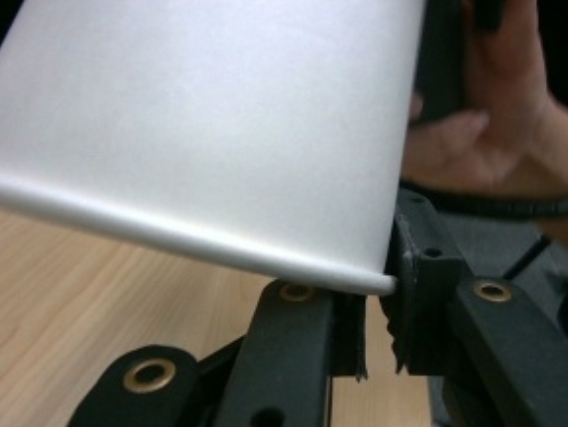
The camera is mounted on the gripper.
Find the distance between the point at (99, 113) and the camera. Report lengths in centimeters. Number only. 6.8
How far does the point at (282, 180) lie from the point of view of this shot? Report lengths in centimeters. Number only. 7.1
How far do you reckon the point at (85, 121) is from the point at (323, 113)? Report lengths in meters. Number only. 0.037
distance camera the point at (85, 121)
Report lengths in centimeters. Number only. 6.8
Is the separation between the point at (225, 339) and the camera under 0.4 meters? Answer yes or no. Yes.
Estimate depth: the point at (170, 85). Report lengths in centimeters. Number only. 6.9
